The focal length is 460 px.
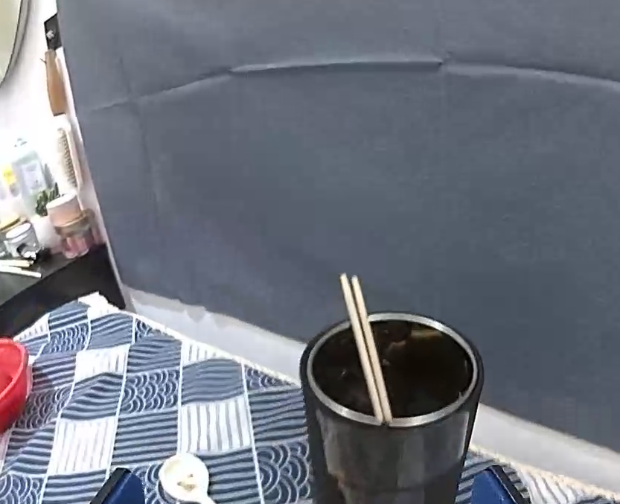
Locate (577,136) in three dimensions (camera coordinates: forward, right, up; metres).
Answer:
(0.269, 0.179, 0.088)

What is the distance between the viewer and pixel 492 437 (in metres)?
0.38

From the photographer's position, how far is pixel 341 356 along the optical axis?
28.4 centimetres

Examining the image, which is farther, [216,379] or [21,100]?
[21,100]

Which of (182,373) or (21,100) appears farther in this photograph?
(21,100)

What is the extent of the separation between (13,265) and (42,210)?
120 mm

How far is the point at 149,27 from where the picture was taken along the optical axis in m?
0.47

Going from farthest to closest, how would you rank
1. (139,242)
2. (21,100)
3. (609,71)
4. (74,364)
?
(21,100) > (139,242) > (74,364) > (609,71)

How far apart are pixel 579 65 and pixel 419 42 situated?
11.8 centimetres

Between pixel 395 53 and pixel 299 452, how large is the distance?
1.136ft

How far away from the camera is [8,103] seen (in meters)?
0.79

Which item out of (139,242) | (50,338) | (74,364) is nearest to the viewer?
(74,364)

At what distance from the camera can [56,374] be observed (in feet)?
1.68

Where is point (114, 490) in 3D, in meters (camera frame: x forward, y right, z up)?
(0.090, -0.047, -0.054)

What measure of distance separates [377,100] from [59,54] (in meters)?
0.56

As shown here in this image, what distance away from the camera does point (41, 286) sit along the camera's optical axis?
2.146 feet

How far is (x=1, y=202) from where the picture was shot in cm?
82.8

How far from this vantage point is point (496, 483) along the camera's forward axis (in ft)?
0.31

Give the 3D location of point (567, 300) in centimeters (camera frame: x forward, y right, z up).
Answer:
(31.6, 20.0, -2.9)

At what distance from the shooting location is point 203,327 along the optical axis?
631mm

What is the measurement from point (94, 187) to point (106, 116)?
146mm

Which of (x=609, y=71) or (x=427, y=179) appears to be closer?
(x=609, y=71)

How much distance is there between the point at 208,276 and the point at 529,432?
426 millimetres
